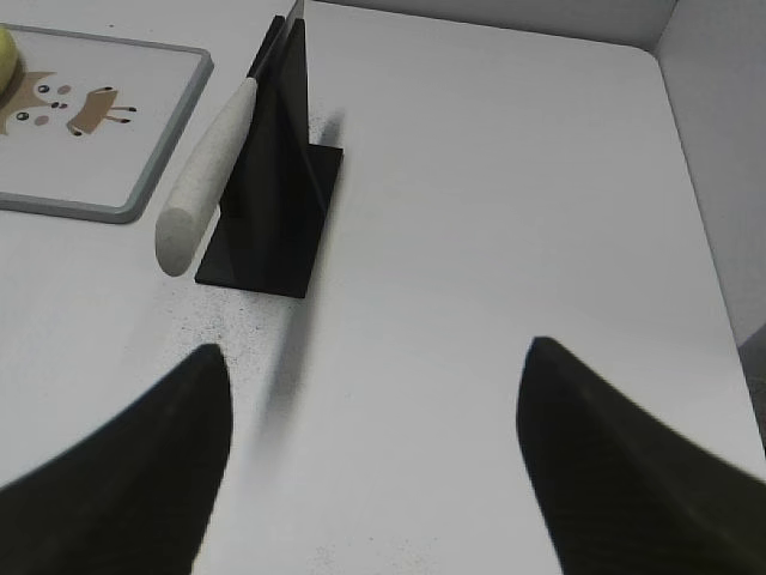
### In the direction the fingers point, how far is the knife at (x=198, y=188) ahead of the jaws?
1. 85 millimetres
2. 25 millimetres
3. 46 millimetres
4. 158 millimetres
4

### By how much, and which way, is the knife at (x=198, y=188) off to the side of the gripper?
1. 79 millimetres to the left
2. 79 millimetres to the right
1

